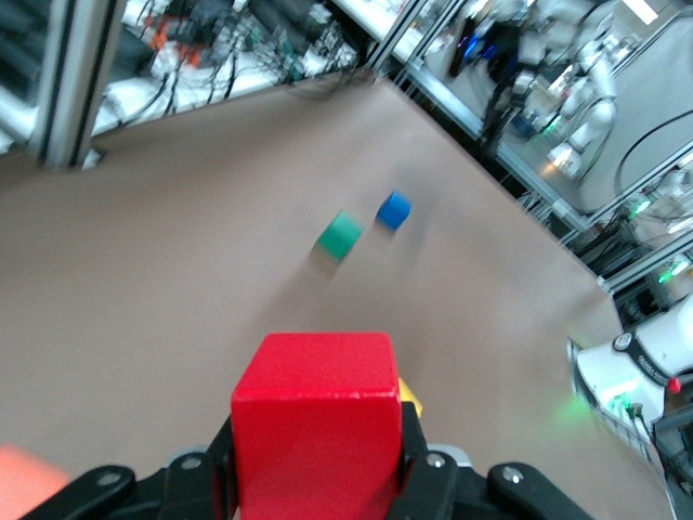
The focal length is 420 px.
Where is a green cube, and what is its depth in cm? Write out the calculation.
Location: (338, 238)
Opposite edges: (327, 253), (354, 219)
Size in the image = √((354 − 327)² + (253 − 219)²) = 43 px
True size ≈ 7.3 cm
Depth = focal length × true size ÷ size in the image = 420 × 7.3 ÷ 43 = 71.3 cm
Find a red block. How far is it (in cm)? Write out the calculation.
Location: (316, 408)
Opposite edges: (233, 426), (401, 426)
Size in the image = 401 − 233 = 168 px
True size ≈ 4.7 cm
Depth = focal length × true size ÷ size in the image = 420 × 4.7 ÷ 168 = 11.8 cm
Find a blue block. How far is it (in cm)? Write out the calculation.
Location: (395, 208)
Opposite edges: (384, 224), (404, 197)
Size in the image = √((404 − 384)² + (224 − 197)²) = 34 px
True size ≈ 6.8 cm
Depth = focal length × true size ÷ size in the image = 420 × 6.8 ÷ 34 = 84.0 cm
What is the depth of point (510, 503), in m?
0.098
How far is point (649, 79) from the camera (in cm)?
236.3
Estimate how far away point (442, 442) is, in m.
0.577
